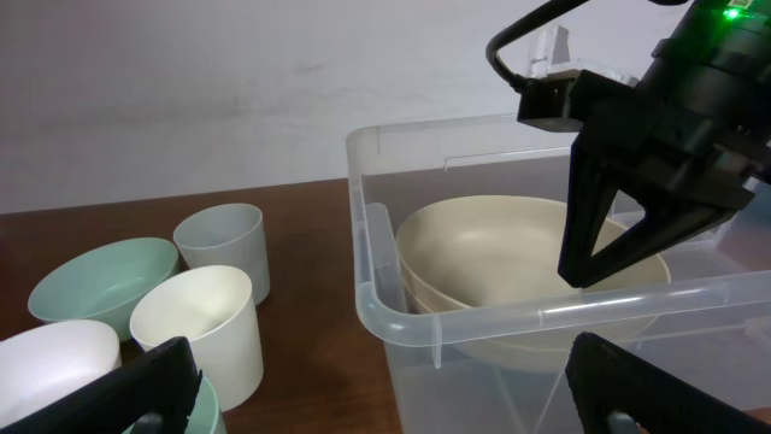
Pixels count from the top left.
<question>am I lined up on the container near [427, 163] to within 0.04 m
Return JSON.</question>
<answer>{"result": false}</answer>
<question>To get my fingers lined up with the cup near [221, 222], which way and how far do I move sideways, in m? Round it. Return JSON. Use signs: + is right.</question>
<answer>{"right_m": -0.16}</answer>
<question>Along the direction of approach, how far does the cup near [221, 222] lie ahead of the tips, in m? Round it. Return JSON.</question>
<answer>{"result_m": 0.26}</answer>
